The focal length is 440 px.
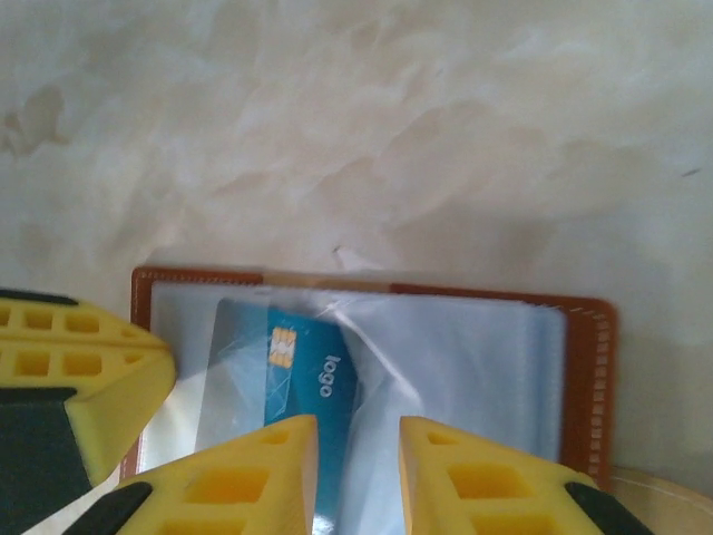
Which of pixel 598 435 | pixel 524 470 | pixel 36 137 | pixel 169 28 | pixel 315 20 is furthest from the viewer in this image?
pixel 36 137

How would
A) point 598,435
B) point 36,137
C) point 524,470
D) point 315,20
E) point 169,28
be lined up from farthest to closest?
1. point 36,137
2. point 169,28
3. point 315,20
4. point 598,435
5. point 524,470

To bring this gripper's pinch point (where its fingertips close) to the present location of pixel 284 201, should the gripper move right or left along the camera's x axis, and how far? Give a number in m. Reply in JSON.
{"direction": "left", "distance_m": 0.024}

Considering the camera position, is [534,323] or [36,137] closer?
[534,323]

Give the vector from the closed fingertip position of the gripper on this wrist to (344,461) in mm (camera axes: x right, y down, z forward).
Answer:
(-4, 20, 33)

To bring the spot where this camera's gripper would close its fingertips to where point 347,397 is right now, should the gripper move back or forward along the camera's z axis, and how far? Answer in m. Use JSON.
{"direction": "forward", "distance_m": 0.034}

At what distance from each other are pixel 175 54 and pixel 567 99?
0.439ft

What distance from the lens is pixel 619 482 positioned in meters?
0.11

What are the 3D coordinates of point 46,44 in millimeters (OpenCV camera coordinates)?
(-132, -97, 185)

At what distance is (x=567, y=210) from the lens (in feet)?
0.36

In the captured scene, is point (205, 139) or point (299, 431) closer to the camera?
point (299, 431)

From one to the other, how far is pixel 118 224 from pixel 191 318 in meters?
0.05

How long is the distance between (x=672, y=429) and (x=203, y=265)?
0.14m

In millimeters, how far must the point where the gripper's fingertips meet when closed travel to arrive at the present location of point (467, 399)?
39

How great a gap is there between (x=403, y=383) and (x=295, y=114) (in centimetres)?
9.0

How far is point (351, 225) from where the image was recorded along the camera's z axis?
5.27 inches

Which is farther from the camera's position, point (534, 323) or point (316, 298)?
point (316, 298)

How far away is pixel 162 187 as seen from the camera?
0.531ft

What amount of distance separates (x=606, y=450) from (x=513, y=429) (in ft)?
0.07

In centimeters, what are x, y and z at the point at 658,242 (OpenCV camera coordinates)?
(7.2, -0.7, 10.4)

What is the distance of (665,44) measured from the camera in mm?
103

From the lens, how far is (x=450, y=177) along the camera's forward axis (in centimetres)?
12.2

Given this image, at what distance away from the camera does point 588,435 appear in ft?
0.36

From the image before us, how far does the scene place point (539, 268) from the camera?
0.11 m

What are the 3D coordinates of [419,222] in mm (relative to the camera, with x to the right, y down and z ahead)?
(18, -14, 126)

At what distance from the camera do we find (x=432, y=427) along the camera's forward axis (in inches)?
3.27

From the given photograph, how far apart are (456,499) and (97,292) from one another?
6.61 inches
